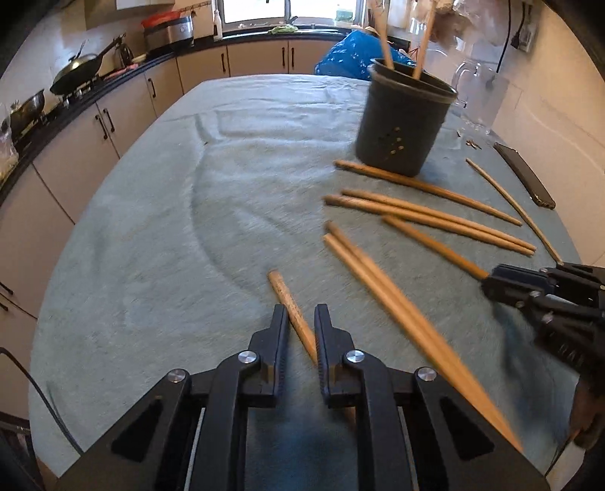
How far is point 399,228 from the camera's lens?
167 millimetres

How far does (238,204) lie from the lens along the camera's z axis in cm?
17.5

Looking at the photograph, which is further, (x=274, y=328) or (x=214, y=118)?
(x=214, y=118)

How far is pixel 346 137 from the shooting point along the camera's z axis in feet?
0.79

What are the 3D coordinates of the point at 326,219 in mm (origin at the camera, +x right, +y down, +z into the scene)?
(18, -24, 170)

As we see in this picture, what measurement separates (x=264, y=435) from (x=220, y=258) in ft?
0.37

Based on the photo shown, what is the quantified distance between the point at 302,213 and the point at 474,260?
14.8cm

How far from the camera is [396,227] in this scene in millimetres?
168

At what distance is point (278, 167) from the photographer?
0.20 meters

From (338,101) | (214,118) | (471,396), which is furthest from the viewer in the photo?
(338,101)

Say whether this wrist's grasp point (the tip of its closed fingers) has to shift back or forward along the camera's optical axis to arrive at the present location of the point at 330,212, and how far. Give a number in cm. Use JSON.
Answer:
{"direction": "forward", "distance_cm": 4.3}

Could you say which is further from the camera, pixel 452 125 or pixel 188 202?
pixel 452 125

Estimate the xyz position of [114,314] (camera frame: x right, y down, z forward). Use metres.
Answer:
(-0.129, 0.043, 0.118)

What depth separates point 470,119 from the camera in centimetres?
33.9

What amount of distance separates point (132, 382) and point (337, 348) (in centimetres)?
12.3

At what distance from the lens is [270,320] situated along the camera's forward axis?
0.416ft

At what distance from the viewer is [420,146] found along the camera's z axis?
0.568 ft

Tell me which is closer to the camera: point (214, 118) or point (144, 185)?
point (144, 185)

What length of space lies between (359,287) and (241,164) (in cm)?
15.3

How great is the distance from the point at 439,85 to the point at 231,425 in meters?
0.28

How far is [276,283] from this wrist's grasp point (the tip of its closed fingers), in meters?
0.02

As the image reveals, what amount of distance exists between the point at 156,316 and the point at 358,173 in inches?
7.88

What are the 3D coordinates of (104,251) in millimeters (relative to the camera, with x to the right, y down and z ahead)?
(-168, -1, 145)

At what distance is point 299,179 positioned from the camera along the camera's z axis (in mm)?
194

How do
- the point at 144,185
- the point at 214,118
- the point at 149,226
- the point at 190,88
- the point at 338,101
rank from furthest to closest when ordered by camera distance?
the point at 190,88 > the point at 338,101 > the point at 214,118 > the point at 144,185 > the point at 149,226

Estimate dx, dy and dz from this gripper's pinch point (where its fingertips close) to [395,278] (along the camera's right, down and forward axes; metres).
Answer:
(0.062, -0.017, 0.014)

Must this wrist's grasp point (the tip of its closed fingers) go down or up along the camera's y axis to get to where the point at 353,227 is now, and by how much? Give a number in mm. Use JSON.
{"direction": "up", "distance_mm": 52}
